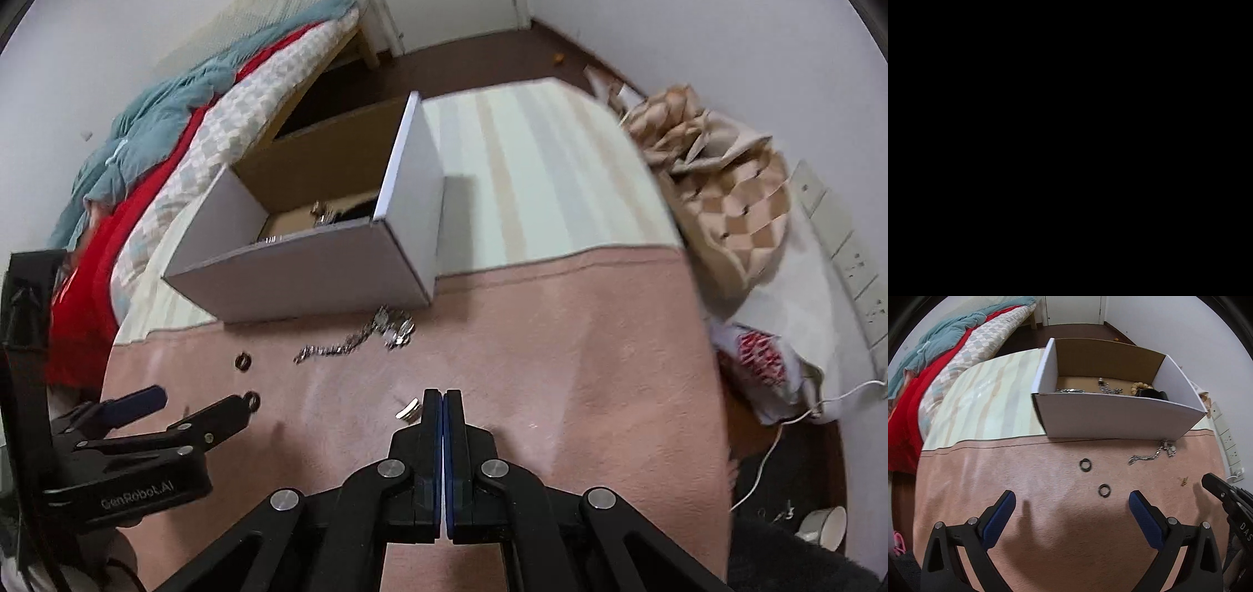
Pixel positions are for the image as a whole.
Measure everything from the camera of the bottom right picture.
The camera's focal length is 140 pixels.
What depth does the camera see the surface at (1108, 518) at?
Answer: That's 0.123 meters.
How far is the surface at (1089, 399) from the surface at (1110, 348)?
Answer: About 0.124 meters.
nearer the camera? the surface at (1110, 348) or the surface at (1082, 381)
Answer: The surface at (1110, 348) is nearer the lens.
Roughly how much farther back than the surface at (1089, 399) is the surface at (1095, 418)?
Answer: The surface at (1095, 418) is farther by 0.023 meters.
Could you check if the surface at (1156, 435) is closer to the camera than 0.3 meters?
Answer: yes
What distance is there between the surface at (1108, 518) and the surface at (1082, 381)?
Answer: My estimate is 0.188 meters.
